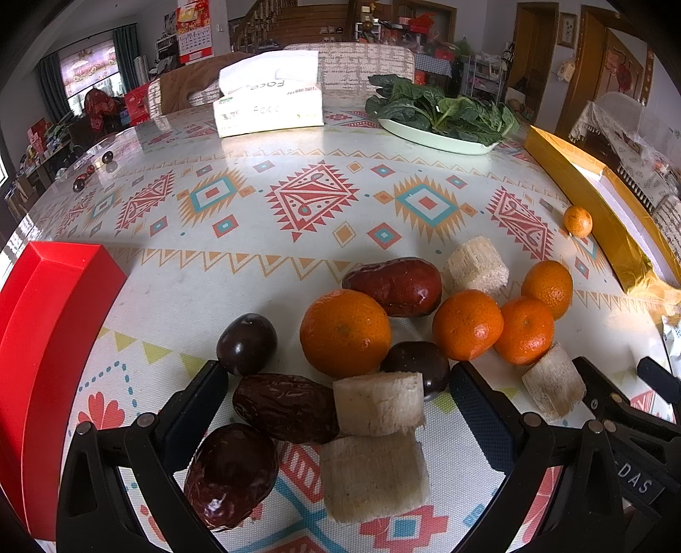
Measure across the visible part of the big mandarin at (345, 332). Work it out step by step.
Physical size ≈ 3.5 cm
Edge pixels: (300, 340), (389, 325)
Size in pixels = √((389 - 300)² + (340 - 325)²) = 90 px
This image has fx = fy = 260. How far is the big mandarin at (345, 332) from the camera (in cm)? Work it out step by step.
Distance = focal length × physical size / size in pixels = 260 × 3.5 / 90 = 10.1 cm
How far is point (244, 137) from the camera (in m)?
0.281
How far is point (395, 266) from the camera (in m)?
0.117
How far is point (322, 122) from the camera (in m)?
0.283
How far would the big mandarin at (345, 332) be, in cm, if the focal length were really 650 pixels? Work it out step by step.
Distance = focal length × physical size / size in pixels = 650 × 3.5 / 90 = 25.3 cm
